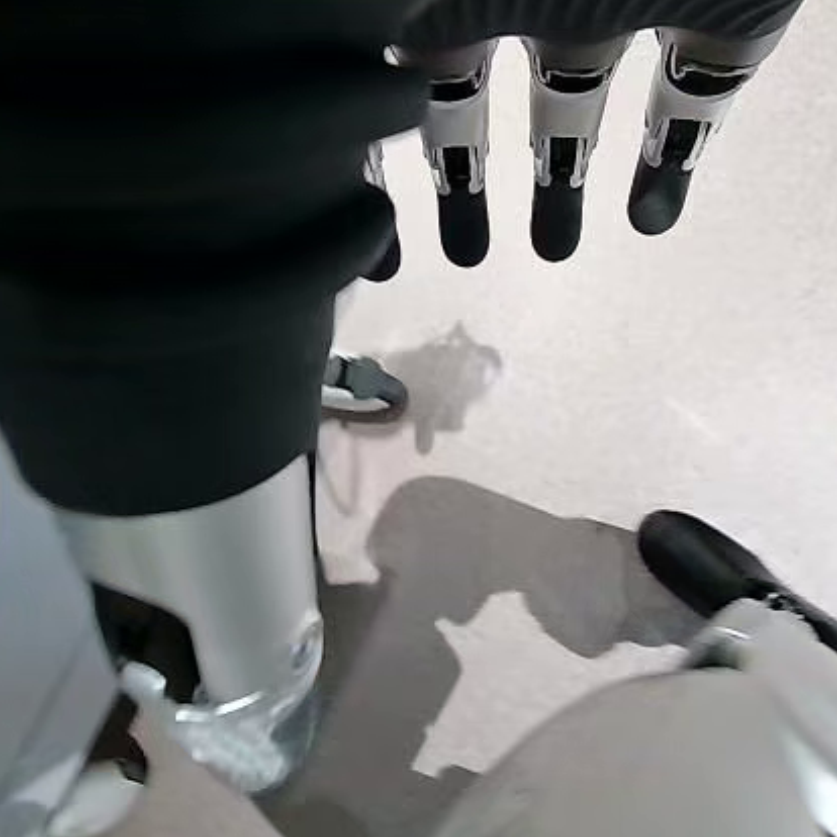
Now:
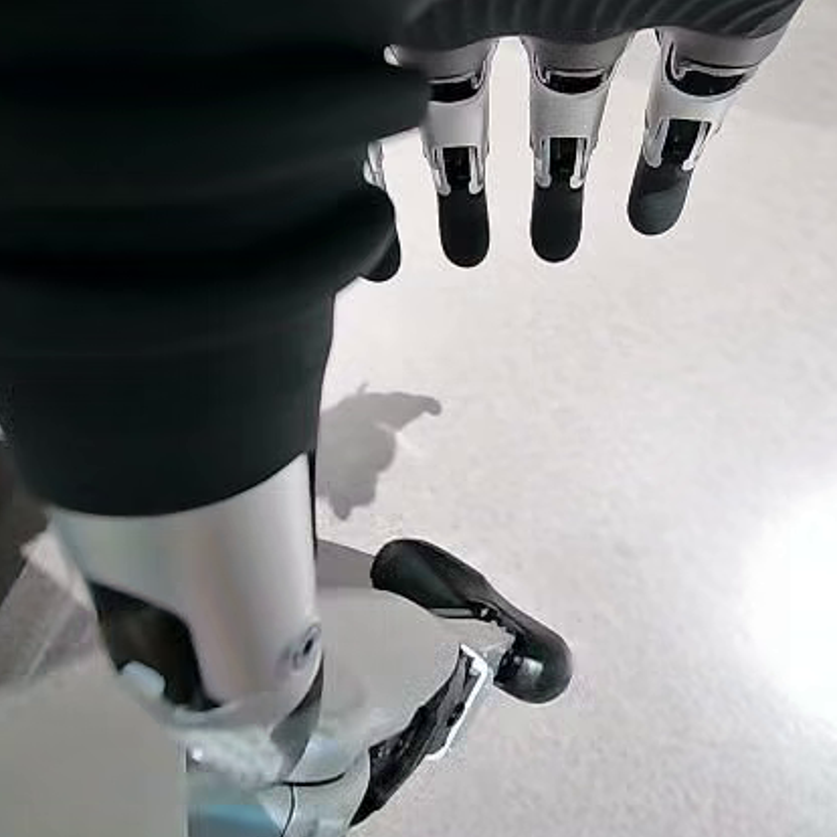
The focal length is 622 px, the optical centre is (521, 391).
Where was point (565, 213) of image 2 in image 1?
on the gripper
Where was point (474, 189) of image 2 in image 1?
on the gripper
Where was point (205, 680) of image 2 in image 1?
on the gripper
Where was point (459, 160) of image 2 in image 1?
on the gripper
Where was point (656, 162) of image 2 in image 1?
on the gripper
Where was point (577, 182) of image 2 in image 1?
on the gripper
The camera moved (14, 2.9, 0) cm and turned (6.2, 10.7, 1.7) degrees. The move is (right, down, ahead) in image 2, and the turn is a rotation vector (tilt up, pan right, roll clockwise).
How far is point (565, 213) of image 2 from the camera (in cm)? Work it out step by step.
In image 1: it moves with the camera, so can't triangulate
Depth ~ 16.2 cm
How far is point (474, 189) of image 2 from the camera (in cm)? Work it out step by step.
In image 1: it moves with the camera, so can't triangulate
Depth ~ 15.0 cm
